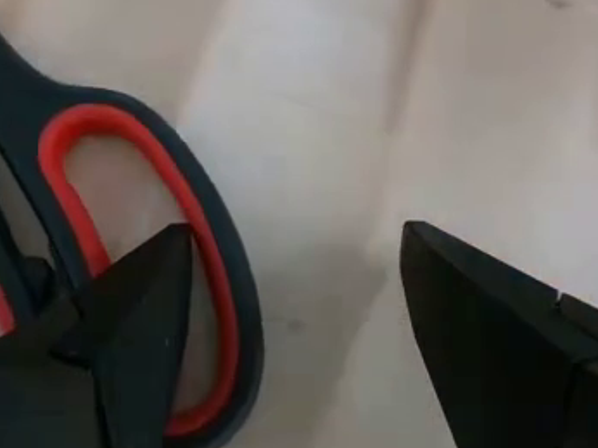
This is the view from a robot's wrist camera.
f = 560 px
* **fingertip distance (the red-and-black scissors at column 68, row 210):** 4.7cm.
